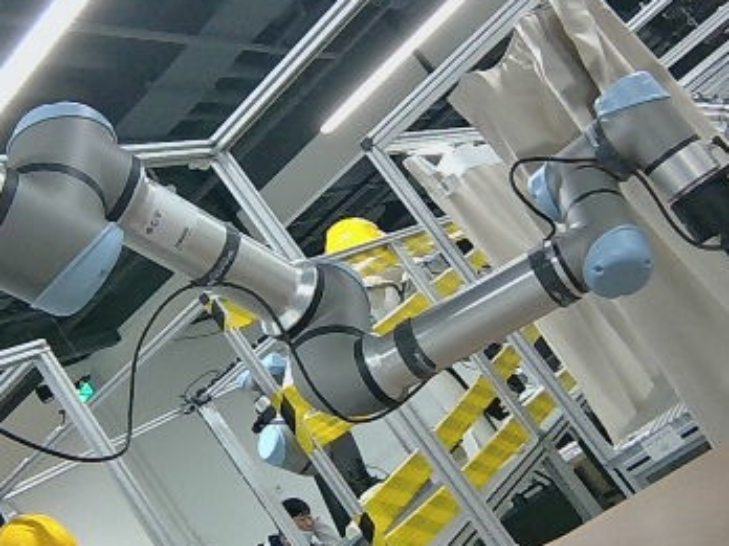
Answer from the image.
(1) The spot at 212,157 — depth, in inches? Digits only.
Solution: 68.4
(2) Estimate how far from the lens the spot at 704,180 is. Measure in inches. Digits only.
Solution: 41.3
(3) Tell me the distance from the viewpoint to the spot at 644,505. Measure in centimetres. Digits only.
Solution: 143.8
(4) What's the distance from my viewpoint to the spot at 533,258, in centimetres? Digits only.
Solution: 110.3
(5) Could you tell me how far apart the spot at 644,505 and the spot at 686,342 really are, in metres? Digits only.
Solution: 0.672
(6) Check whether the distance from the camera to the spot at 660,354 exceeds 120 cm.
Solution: yep
